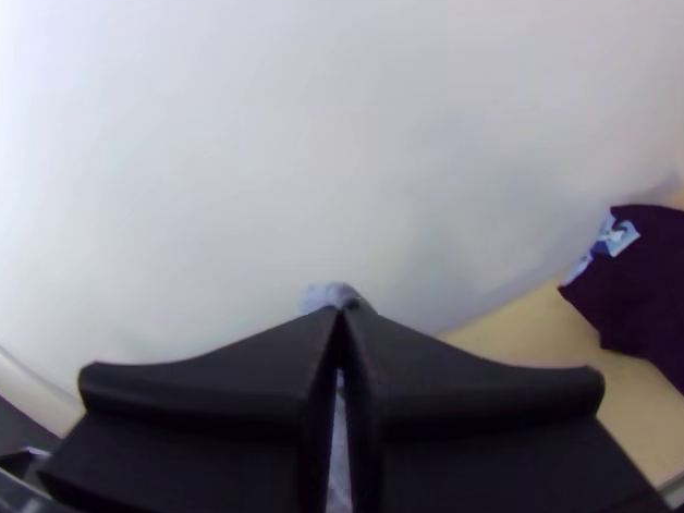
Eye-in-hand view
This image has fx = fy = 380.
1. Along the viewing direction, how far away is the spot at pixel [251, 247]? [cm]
55.2 cm
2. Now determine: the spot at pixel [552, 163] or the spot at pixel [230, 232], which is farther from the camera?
the spot at pixel [230, 232]
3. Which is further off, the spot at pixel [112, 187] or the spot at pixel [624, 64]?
the spot at pixel [112, 187]
